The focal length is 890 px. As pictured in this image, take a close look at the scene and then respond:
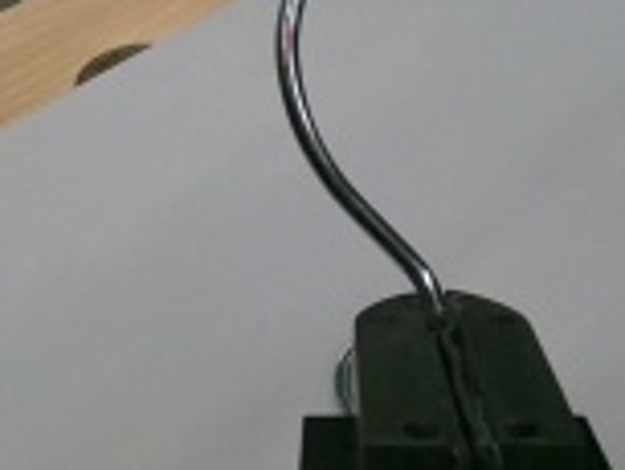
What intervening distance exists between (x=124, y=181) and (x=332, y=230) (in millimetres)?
72

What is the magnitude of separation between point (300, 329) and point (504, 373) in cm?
16.2

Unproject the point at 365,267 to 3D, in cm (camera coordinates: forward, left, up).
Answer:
(26.7, -1.6, -1.0)

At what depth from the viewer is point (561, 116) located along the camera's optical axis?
313mm

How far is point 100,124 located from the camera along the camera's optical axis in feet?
1.040

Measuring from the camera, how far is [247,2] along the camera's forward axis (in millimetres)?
368

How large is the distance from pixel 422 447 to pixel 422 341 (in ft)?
0.077

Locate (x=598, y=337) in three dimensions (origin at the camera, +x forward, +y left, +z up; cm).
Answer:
(24.6, -8.1, -2.9)

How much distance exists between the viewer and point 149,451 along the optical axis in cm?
22.6

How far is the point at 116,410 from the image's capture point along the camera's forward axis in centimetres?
23.5

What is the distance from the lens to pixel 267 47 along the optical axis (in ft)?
1.134

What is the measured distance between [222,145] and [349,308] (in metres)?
0.083

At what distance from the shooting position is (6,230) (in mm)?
283

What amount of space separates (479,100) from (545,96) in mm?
24

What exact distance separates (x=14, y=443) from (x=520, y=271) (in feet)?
0.494

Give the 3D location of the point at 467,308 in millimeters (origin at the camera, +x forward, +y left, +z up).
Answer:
(114, -20, -10)

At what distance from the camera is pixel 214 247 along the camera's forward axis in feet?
0.900

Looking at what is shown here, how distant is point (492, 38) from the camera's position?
346 mm
